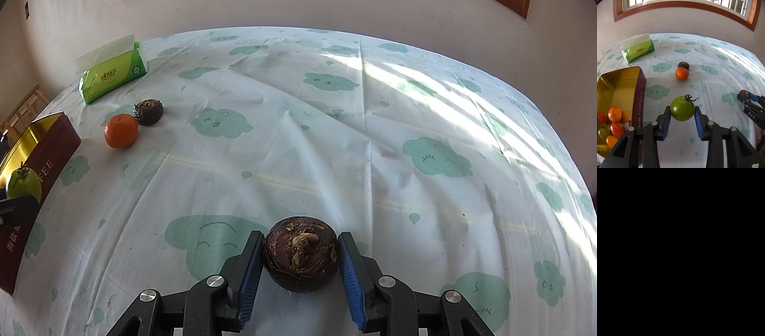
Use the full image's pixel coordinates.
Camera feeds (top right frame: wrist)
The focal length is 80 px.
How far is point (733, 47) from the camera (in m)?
0.433
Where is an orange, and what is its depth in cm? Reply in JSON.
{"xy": [682, 73], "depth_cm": 20.5}
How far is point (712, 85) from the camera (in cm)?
22.5
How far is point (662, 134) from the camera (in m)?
0.064
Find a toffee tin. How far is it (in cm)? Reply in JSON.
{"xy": [639, 93], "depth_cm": 15.3}
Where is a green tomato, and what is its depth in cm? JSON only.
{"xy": [682, 110], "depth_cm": 9.7}
